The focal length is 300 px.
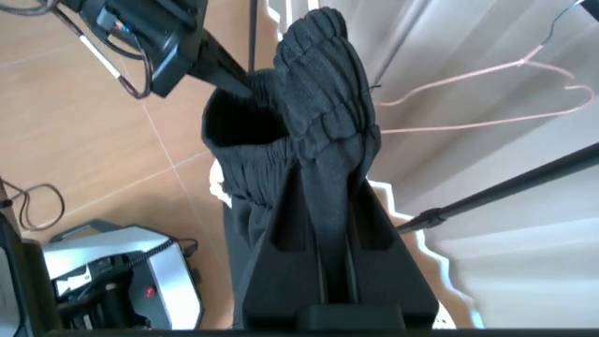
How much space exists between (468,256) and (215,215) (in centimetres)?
110.9

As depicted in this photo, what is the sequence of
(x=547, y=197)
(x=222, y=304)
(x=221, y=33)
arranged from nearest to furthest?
(x=547, y=197) → (x=222, y=304) → (x=221, y=33)

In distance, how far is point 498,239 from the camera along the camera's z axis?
1091mm

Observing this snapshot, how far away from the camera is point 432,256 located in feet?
4.718

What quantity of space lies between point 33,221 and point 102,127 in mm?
456

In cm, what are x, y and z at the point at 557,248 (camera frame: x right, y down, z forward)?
(78.9, 24.1, 89.8)

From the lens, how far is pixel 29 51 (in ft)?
4.555

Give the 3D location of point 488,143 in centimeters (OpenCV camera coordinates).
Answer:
(59.7, -8.0, 93.1)

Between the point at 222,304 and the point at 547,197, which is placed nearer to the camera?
the point at 547,197

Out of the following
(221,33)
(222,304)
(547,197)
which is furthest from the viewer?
(221,33)

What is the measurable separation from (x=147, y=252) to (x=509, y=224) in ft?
3.983

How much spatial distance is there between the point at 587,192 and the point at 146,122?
1.615 metres

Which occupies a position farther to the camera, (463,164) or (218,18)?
(218,18)

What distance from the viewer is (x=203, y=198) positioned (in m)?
1.345

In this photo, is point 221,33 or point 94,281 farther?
point 221,33

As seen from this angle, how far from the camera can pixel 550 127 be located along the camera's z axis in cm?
74.5

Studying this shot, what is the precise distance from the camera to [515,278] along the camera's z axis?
1110 mm

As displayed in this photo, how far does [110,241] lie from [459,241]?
1.340 meters

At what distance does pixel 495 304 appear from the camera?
1290mm

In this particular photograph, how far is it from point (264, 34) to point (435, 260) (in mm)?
1520

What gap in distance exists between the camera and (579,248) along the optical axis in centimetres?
83.6

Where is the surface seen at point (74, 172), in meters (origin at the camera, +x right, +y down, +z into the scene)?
(-0.927, 0.015, 1.232)

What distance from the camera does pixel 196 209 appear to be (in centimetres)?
132.0
